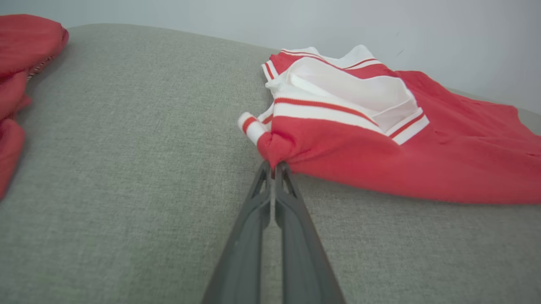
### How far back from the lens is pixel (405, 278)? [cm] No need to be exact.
11 cm

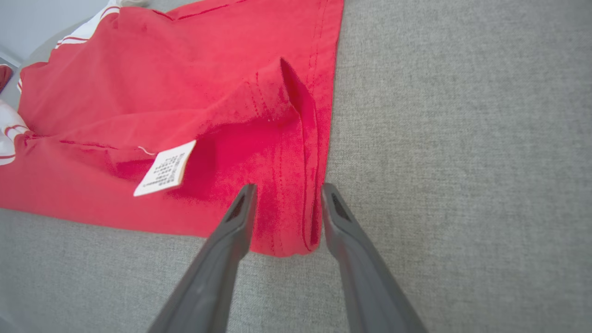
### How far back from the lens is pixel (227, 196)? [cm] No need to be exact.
14 cm

